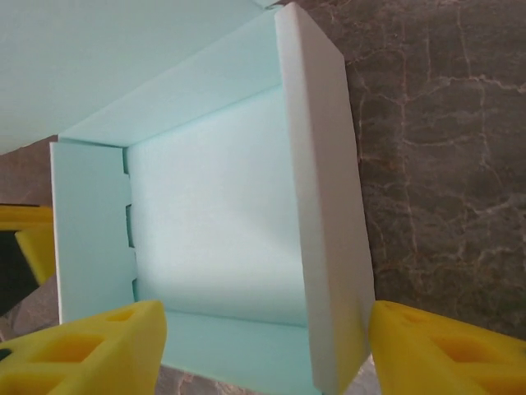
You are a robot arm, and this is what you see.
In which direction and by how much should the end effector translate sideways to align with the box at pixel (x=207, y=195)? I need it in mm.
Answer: 29 mm to the left
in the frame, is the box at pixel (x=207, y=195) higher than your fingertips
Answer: yes
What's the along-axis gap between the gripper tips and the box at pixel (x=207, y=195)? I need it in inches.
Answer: about 2.8 in
